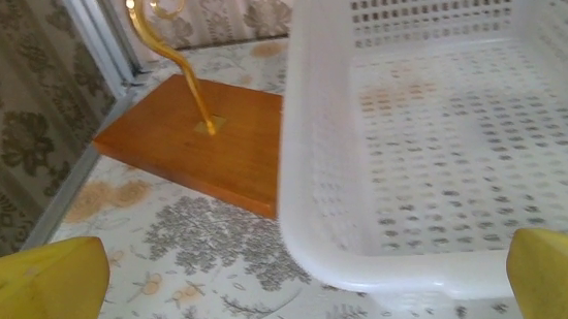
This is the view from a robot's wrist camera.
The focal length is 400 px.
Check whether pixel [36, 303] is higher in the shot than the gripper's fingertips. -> Nope.
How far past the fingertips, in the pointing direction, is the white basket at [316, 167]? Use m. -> It's 0.111 meters.
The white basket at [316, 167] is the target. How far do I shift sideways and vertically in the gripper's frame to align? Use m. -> You'd move 0.007 meters to the right and 0.053 meters down.
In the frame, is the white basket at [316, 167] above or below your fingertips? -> In the frame, the white basket at [316, 167] is above the fingertips.
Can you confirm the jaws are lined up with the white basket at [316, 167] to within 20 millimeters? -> Nope.
